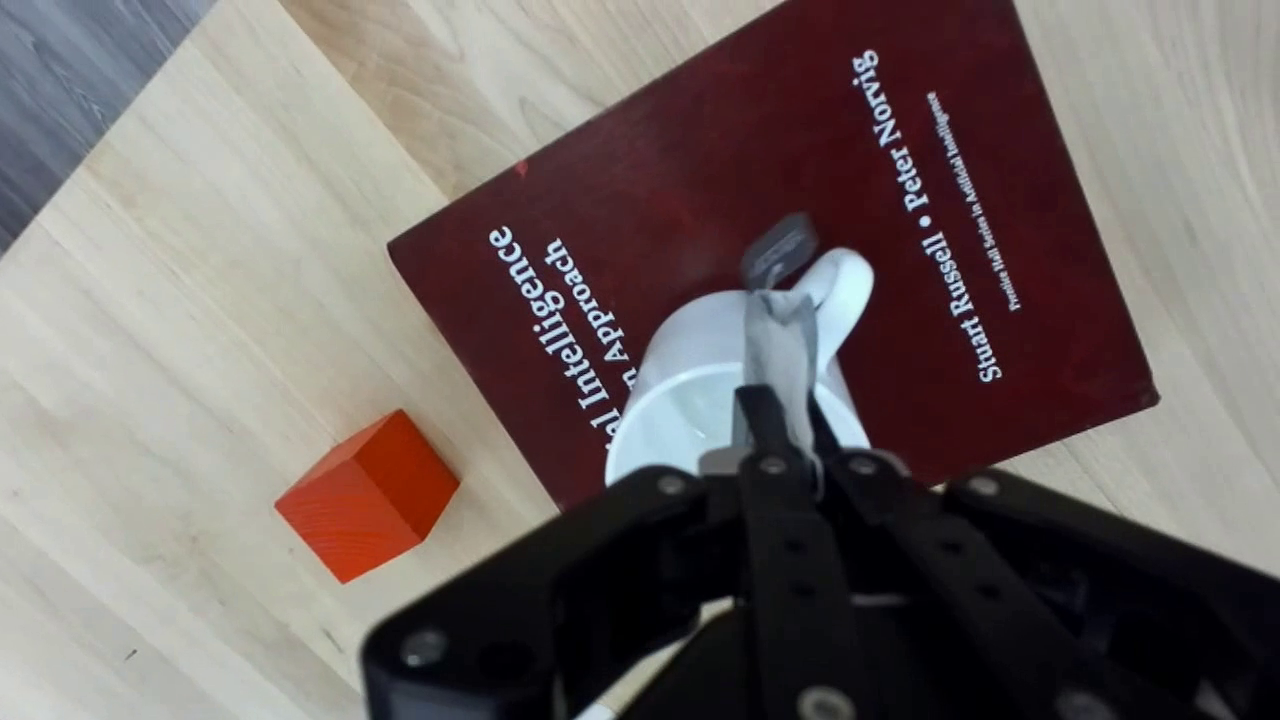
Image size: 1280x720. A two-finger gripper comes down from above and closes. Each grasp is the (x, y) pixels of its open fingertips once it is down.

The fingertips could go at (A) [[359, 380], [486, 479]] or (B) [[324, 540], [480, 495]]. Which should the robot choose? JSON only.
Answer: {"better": "B", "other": "slips"}

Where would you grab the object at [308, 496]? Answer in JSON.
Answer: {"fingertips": [[314, 442], [439, 532]]}

